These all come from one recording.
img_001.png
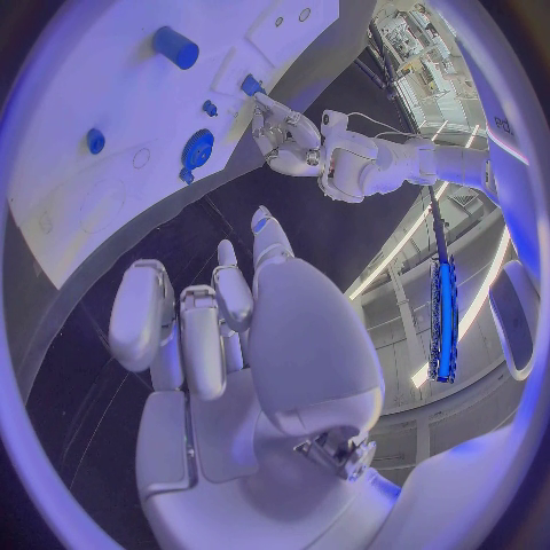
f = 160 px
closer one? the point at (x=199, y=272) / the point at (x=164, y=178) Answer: The point at (x=164, y=178)
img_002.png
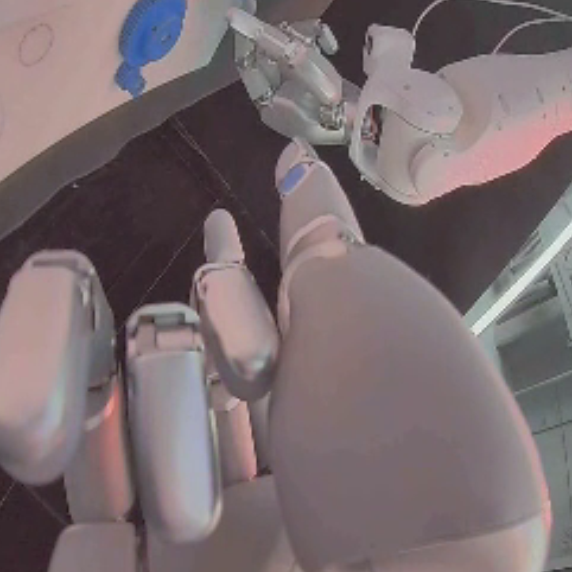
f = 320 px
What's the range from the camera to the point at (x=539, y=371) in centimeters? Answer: 217.3 cm
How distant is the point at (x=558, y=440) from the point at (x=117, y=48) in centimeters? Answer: 330.3 cm
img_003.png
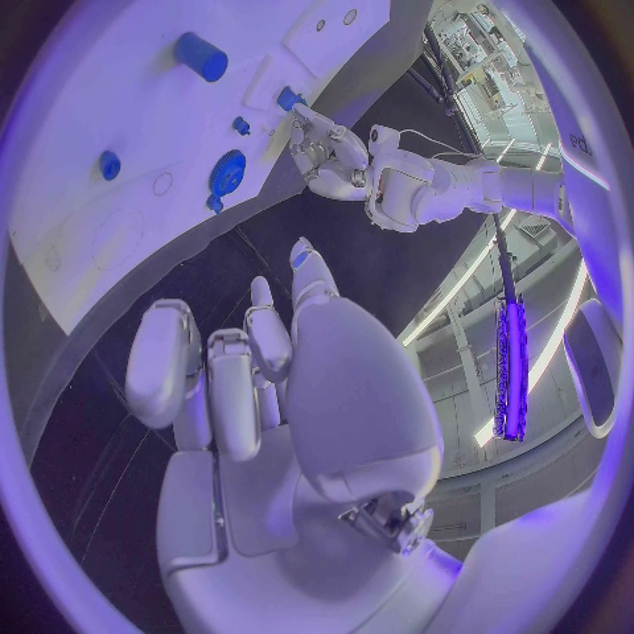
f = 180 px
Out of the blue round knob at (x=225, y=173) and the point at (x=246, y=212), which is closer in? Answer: The blue round knob at (x=225, y=173)
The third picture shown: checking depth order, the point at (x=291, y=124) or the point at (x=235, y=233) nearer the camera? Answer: The point at (x=291, y=124)
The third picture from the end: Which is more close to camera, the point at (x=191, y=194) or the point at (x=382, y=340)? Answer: The point at (x=191, y=194)
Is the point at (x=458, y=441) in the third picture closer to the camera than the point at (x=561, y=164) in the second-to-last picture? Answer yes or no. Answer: No
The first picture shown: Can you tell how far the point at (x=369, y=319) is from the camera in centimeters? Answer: 248.3 cm
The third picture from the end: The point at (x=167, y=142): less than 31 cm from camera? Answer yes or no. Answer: Yes
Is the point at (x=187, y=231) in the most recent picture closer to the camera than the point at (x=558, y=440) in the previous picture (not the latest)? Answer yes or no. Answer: Yes
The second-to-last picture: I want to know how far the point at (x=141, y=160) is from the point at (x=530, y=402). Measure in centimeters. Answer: 310.3 cm
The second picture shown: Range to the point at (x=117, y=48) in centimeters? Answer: 20.1 cm
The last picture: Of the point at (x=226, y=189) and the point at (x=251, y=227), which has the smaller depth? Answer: The point at (x=226, y=189)
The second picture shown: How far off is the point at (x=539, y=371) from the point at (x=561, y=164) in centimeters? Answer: 186.4 cm
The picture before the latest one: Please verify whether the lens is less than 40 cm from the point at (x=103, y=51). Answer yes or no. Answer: Yes
